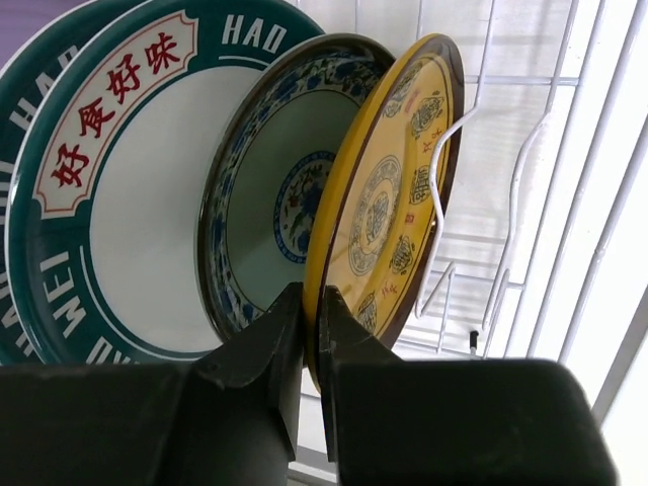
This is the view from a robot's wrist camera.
distance from camera to the small mustard-yellow plate ... 184 mm.
the blue-patterned plate z distance from camera ... 161 mm.
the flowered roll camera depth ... Not in this picture.
the point at [456, 78] distance from viewpoint ... 177 mm.
